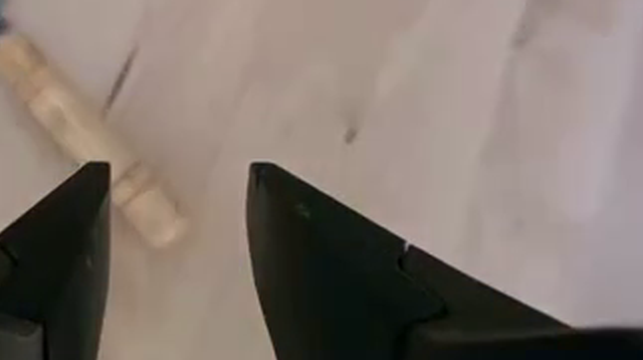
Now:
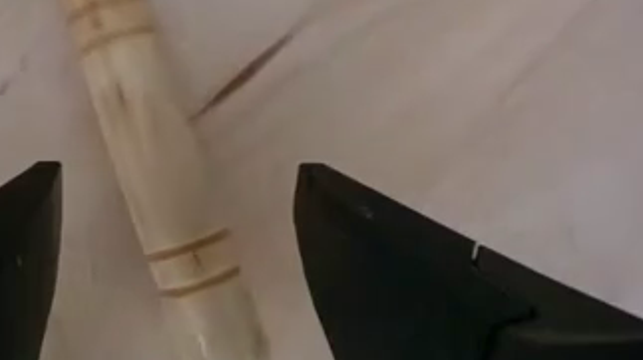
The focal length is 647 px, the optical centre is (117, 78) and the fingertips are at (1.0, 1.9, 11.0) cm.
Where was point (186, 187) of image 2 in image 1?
[113, 147]
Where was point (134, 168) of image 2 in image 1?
[80, 145]
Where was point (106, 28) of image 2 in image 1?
[35, 85]
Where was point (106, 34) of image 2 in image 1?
[37, 88]
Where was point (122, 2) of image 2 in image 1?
[39, 69]
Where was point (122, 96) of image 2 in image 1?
[58, 116]
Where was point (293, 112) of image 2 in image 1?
[155, 93]
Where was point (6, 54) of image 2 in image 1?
out of view
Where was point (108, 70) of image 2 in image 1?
[46, 105]
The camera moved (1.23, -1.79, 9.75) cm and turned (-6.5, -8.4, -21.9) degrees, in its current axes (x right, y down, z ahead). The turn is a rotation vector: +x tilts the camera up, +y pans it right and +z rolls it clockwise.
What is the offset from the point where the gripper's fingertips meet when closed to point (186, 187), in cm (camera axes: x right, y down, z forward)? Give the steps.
Match in image 1: (113, 147)
Lens distortion: small
Corrected for the turn = (113, 147) rotated by (6.5, 8.4, 21.9) degrees = (194, 87)
Disparity in y = 87 - 187 = -100 px
Pixels from centre = 87 - 78 = 9 px
Depth = (focal length * move down - pixels from centre * move ahead) / disparity = (647 * (-1.79) - 9 * 9.75) / (-100) = (-1158.13 - 87.75) / (-100) = -1245.88 / (-100) = 12.5 cm
Right of the camera = (x - centre x) * depth / focal length = (186 - 117) * 12.5 / 647 = 1.3 cm
Down from the camera = (y - centre y) * depth / focal length = (187 - 78) * 12.5 / 647 = 2.1 cm
Offset = (right, down, depth) - fingertips = (1.3, 2.1, 12.5) - (1.0, 1.9, 11.0) = (0.3, 0.2, 1.5) cm
If I closed now, would that point be between the fingertips? maybe
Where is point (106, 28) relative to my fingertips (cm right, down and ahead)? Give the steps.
Match in image 1: (35, 85)
Lens distortion: small
Corrected for the turn = (35, 85) rotated by (6.5, 8.4, 21.9) degrees = (145, 0)
Disparity in x = 145 - 106 = 39 px
Pixels from centre = 145 - 117 = 28 px
Depth = (focal length * move right - pixels from centre * move ahead) / disparity = (647 * 1.23 - 28 * 9.75) / 39 = (795.81 - 273) / 39 = 522.81 / 39 = 13.4 cm
Right of the camera = (x - centre x) * depth / focal length = (106 - 117) * 13.4 / 647 = -0.2 cm
Down from the camera = (y - centre y) * depth / focal length = (28 - 78) * 13.4 / 647 = -1.0 cm
Offset = (right, down, depth) - fingertips = (-0.2, -1.0, 13.4) - (1.0, 1.9, 11.0) = (-1.2, -2.9, 2.4) cm
If I closed now, would that point be between the fingertips? no
